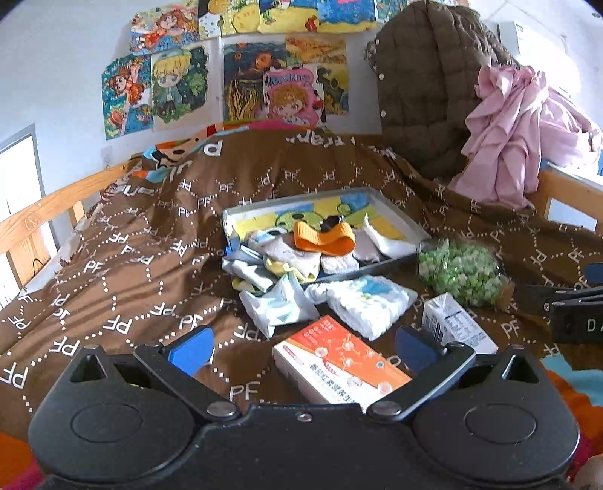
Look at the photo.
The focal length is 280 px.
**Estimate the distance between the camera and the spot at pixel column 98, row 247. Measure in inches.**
17.1 in

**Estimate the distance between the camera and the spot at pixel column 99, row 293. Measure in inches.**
11.9 in

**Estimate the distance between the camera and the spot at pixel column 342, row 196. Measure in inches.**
26.3 in

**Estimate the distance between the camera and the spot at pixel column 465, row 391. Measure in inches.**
2.4 in

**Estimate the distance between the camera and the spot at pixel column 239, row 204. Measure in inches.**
24.3 in

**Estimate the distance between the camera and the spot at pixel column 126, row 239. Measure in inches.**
18.6 in

